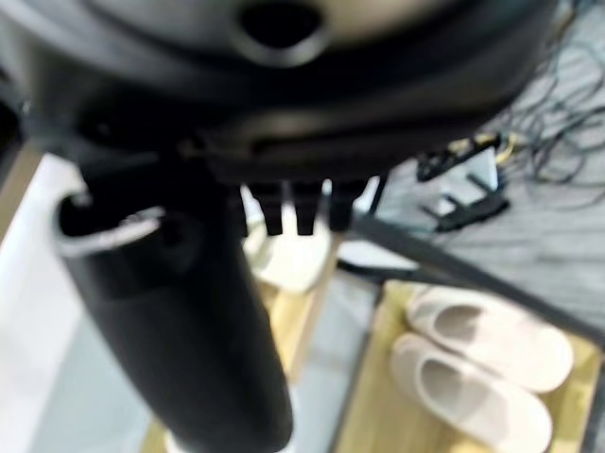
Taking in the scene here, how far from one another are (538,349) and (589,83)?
2.386 feet

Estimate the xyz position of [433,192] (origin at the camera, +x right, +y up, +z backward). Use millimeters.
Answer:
(484, 151, -1032)

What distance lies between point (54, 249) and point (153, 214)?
1.8 cm

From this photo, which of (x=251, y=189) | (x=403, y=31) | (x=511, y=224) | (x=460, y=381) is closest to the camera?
(x=403, y=31)

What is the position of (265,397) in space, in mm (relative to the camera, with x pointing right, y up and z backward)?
(-10, -45, -77)

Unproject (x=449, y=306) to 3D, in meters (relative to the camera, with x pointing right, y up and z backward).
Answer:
(0.249, -0.120, -0.472)

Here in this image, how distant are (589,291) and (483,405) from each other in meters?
0.375

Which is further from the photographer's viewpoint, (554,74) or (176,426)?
(554,74)

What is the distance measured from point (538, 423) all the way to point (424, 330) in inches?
7.30

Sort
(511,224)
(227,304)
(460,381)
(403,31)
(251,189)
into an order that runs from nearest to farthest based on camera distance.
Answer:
(403,31), (227,304), (251,189), (460,381), (511,224)

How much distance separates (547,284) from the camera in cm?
62.2

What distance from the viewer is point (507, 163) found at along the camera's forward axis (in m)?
0.812

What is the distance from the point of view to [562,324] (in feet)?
1.307

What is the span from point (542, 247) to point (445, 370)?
42.9cm

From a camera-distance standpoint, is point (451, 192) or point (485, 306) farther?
point (451, 192)

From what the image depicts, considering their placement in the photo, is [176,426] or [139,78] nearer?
[139,78]

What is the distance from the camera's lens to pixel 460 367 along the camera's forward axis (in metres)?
0.440

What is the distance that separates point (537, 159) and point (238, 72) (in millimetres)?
949

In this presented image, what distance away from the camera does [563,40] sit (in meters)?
0.773

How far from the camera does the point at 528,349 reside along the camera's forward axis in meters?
0.374

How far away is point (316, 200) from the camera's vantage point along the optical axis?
0.117 m

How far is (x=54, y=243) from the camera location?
2.06 inches

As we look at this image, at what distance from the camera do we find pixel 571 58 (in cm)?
73.6
